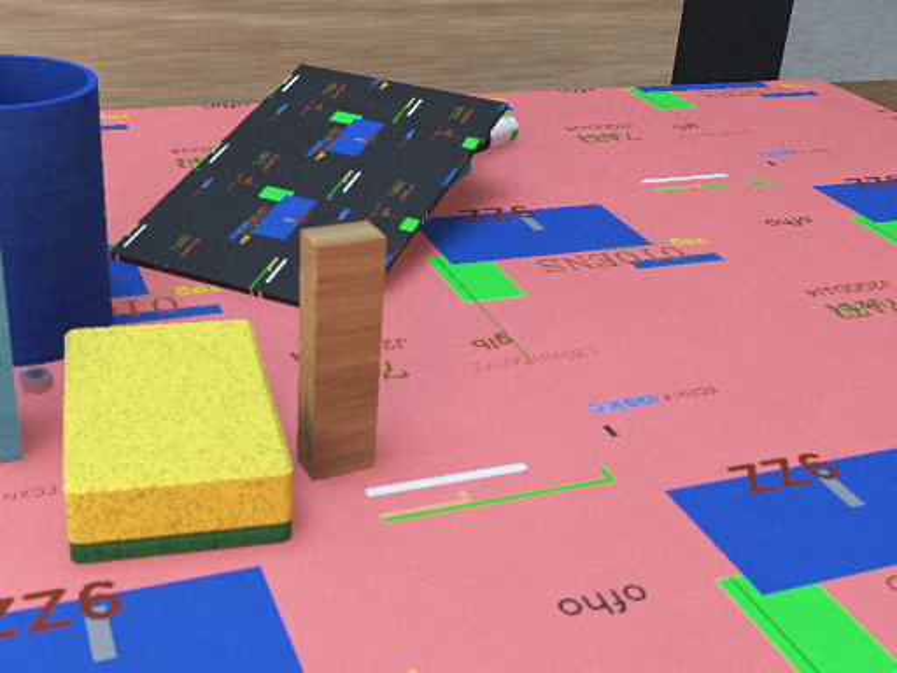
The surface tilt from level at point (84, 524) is 90 deg.
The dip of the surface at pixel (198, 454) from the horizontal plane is 0 deg.
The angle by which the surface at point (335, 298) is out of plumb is 0 deg.
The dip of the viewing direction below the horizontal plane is 27 deg.
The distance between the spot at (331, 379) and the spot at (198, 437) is 4.3 centimeters.
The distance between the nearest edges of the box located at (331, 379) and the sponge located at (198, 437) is 0.8 centimeters.
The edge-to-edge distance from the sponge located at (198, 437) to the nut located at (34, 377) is 0.9 centimeters.
